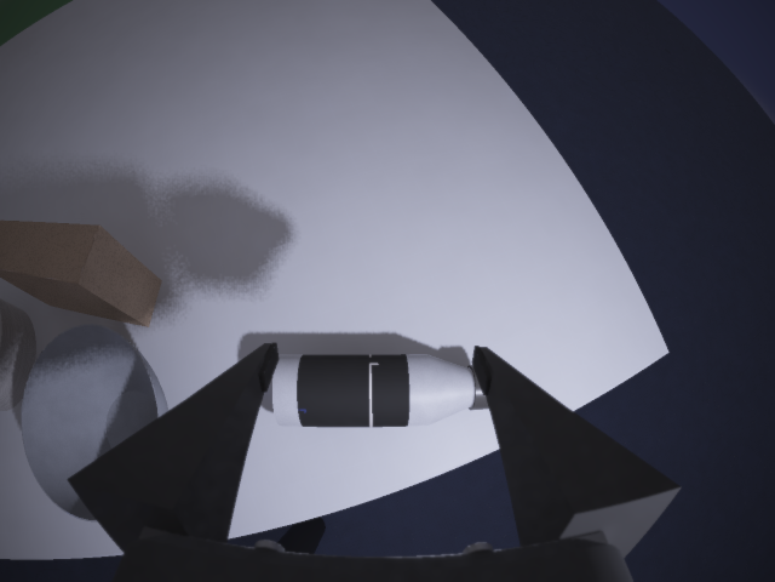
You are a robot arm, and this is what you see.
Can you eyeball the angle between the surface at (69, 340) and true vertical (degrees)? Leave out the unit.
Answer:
13
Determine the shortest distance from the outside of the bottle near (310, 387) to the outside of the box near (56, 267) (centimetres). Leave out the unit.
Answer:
12.4
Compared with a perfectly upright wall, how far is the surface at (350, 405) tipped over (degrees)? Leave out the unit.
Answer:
62
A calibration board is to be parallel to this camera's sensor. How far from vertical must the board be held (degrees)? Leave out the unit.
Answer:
69
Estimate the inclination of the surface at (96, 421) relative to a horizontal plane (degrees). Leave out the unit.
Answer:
53
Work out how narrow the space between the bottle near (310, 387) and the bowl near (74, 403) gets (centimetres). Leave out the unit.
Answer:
6.7
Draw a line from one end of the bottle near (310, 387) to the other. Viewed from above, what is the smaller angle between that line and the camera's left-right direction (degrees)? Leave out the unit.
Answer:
1
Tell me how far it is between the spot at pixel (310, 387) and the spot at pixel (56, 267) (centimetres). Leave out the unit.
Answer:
18.7
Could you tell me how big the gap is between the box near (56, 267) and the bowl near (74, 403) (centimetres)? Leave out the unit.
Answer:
1.8
